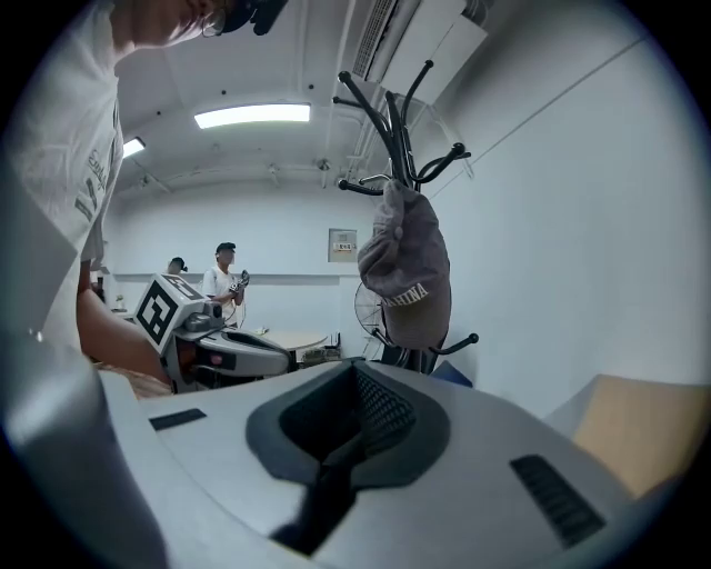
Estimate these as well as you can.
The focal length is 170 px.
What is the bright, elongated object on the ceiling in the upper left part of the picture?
A ceiling light
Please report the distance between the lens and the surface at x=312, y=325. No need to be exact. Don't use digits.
Two hundred fifty centimetres
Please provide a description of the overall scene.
The photo shows an indoor room with pale walls and ceiling lights, seen through a wide-angle lens with part of a gripper in the foreground. A black coat rack with headwear hanging from it stands near the centre, and a person in a white shirt leans in at the left beside a device bearing a black and white marker cube. Further back, other people in dark caps are near the far wall.
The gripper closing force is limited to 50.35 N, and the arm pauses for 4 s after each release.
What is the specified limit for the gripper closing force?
50.35 N
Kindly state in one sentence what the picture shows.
The picture shows a wide-angle view from a gripper of a room with a coat rack holding headwear, a person close by on the left and other people in the background.
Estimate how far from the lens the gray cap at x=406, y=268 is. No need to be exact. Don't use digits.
Twenty-one centimetres
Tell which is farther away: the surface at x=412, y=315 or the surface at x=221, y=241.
The surface at x=221, y=241
